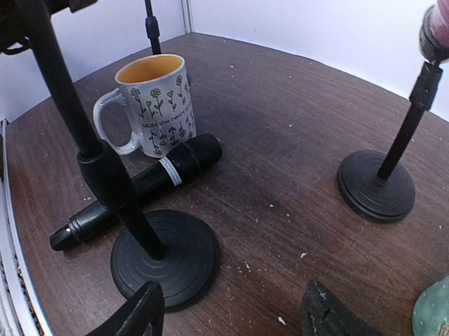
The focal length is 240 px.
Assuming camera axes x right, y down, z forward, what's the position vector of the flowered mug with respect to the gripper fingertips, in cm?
[-8.2, -13.4, 14.8]
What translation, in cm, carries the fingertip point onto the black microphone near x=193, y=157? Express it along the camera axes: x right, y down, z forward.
[-4.0, -6.5, 17.2]
